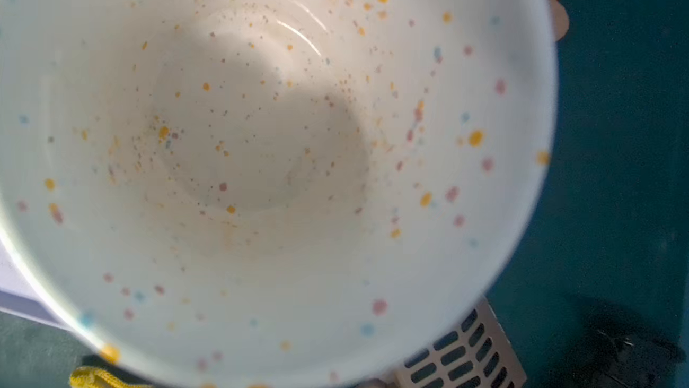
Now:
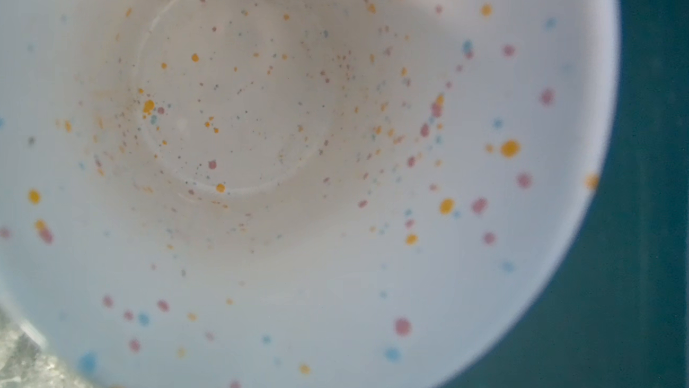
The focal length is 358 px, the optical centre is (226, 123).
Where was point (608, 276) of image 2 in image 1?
[649, 163]
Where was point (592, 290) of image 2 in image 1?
[639, 166]
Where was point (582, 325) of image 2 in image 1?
[630, 183]
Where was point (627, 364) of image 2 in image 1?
[652, 216]
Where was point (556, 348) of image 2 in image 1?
[614, 189]
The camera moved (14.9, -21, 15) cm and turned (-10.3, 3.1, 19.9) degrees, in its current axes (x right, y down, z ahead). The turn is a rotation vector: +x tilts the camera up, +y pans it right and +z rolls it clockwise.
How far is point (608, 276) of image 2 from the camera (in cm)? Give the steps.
Match in image 1: (649, 163)
Lens distortion: small, but non-square pixels can throw off triangulation
Depth ≈ 16.4 cm
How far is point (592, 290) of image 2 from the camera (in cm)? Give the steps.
Match in image 1: (639, 166)
Lens distortion: small, but non-square pixels can throw off triangulation
Depth ≈ 16.4 cm
